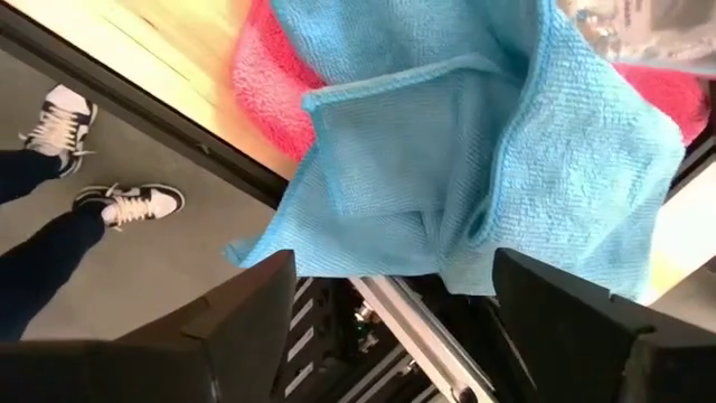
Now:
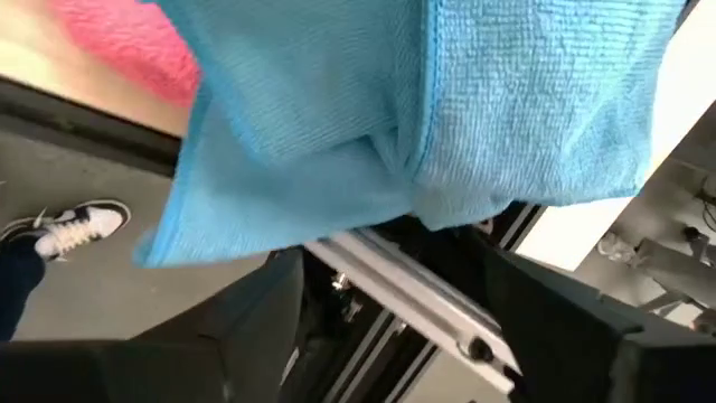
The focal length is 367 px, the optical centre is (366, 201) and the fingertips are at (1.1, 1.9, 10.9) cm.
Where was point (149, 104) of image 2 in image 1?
[271, 154]
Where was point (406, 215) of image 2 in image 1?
[433, 275]
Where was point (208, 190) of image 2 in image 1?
[297, 223]
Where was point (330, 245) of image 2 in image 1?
[369, 284]
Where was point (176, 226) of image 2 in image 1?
[267, 242]
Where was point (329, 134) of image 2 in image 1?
[393, 206]
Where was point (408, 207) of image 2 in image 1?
[436, 269]
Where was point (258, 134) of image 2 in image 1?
[344, 197]
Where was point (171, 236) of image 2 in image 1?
[264, 249]
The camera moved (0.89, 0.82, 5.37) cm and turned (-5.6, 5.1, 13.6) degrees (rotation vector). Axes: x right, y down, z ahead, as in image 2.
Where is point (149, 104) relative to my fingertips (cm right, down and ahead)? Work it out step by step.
Match in image 1: (271, 154)
Lens distortion: small
Corrected for the turn = (271, 154) rotated by (5.6, -5.1, -13.6) degrees = (221, 144)
Disparity in x = 221 - 149 = 72 px
Pixels from centre = 221 - 366 = -145 px
Depth = (focal length · move right - pixels from centre · move ahead) / disparity = (367 · 0.89 - (-145) · 5.37) / 72 = (326.63 - (-778.65)) / 72 = 1105.28 / 72 = 15.4 cm
Right of the camera = (x - centre x) · depth / focal length = (149 - 366) · 15.4 / 367 = -9.1 cm
Down from the camera = (y - centre y) · depth / focal length = (104 - 201) · 15.4 / 367 = -4.1 cm
From the fingertips = (right, down, depth) - fingertips = (-9.1, -4.1, 15.4) - (1.1, 1.9, 10.9) = (-10.2, -6.0, 4.5) cm
Between the fingers? no
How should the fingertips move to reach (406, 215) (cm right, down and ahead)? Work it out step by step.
Match in image 1: (433, 275)
Lens distortion: small
Corrected for the turn = (433, 275) rotated by (5.6, -5.1, -13.6) degrees = (410, 224)
Disparity in y = 224 - 215 = 9 px, too small to triangulate
Estimated depth ≈ 20.4 cm
Right of the camera = (x - centre x) · depth / focal length = (406 - 366) · 20.4 / 367 = 2.2 cm
Down from the camera = (y - centre y) · depth / focal length = (215 - 201) · 20.4 / 367 = 0.8 cm
From the fingertips = (right, down, depth) - fingertips = (2.2, 0.8, 20.4) - (1.1, 1.9, 10.9) = (1.1, -1.1, 9.5) cm
Between the fingers? no
